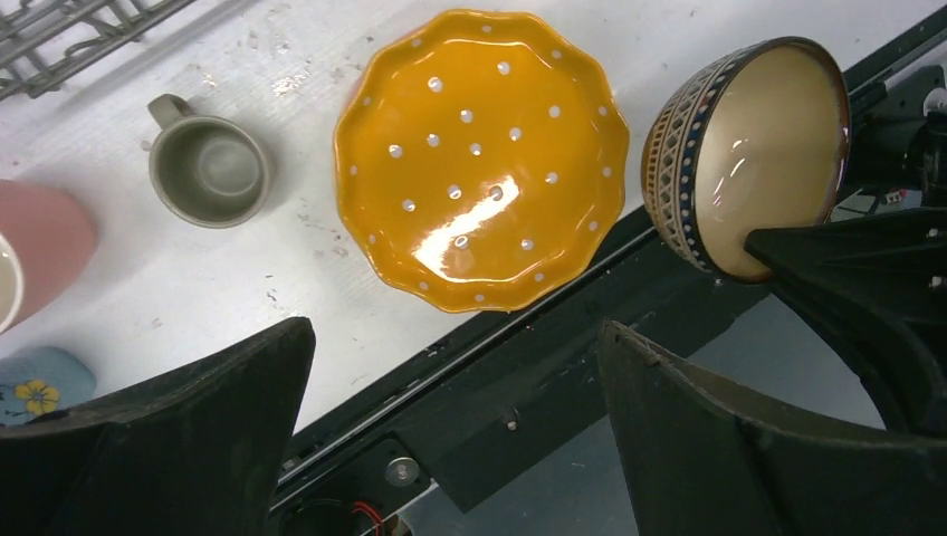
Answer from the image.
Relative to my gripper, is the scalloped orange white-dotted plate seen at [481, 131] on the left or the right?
Right.
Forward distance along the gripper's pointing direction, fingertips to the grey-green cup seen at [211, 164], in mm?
180 mm.
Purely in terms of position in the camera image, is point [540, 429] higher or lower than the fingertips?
Lower.
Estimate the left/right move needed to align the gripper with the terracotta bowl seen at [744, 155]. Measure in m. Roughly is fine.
Right by 0.15 m.
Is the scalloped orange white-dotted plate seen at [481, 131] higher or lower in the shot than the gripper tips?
Higher.
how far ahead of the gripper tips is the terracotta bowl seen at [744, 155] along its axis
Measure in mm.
135 mm.
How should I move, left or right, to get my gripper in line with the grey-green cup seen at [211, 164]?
Left.
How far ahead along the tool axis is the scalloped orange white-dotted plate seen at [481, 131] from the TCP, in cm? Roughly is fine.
19 cm.
